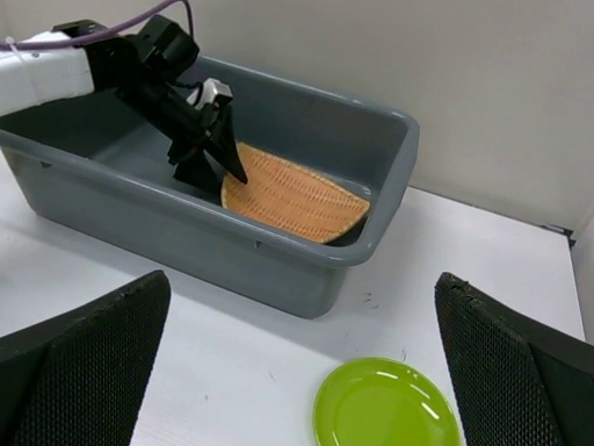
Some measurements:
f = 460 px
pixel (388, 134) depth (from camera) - 70.9 cm.
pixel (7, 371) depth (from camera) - 7.6 cm.
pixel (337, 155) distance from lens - 76.7 cm.
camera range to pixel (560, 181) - 72.1 cm.
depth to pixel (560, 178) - 71.9 cm.
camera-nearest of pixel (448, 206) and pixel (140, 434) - Pixel (140, 434).
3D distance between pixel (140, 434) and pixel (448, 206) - 58.3 cm.
